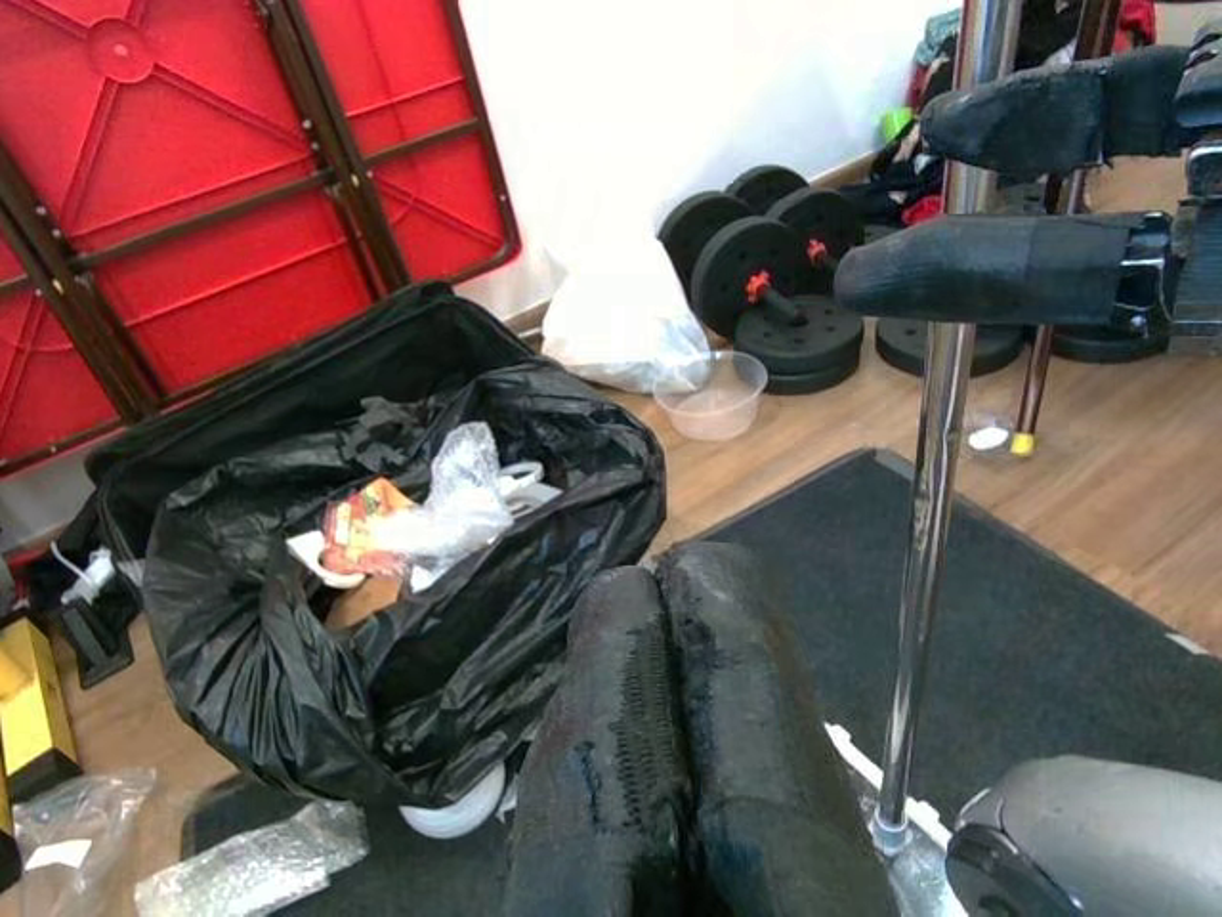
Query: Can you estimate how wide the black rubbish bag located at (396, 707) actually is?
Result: 19.6 inches
